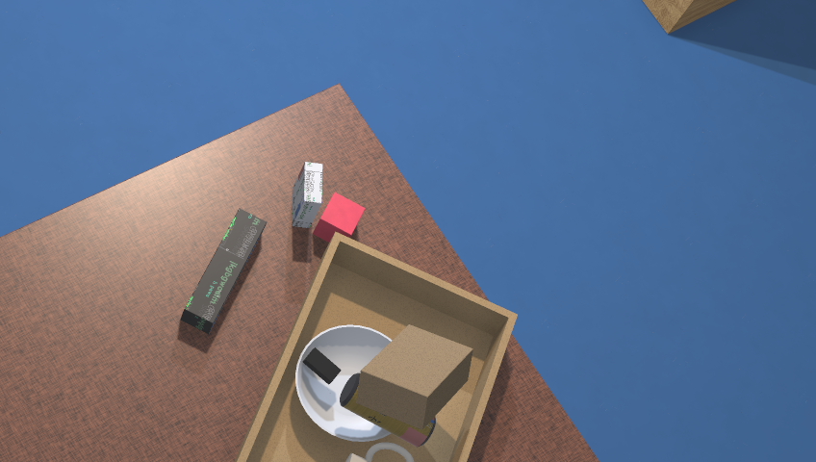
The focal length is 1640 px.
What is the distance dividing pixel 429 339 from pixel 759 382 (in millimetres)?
1578

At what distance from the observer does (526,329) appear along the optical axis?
3612 mm

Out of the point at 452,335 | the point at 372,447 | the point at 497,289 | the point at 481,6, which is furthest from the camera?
the point at 481,6

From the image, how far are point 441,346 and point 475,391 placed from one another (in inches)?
5.48

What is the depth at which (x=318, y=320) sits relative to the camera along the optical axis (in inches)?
96.09

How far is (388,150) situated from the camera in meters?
3.716

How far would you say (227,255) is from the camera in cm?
240.5

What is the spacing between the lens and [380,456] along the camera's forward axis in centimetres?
237.4

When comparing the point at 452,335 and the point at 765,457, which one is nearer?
the point at 452,335

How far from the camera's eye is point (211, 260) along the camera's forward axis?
2.394 m

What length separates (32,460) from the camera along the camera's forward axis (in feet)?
7.329

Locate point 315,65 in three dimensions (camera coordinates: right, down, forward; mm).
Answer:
(-213, -378, 3761)

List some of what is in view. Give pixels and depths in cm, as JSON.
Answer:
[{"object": "box", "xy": [223, 271], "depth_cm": 239.2}]

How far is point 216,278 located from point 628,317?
1.533 metres

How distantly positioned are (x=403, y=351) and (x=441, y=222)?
1372 millimetres

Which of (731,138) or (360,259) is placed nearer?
(360,259)

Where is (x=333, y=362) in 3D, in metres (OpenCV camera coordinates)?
(-0.110, 0.193, 2.412)

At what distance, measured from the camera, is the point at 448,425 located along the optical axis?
2425mm
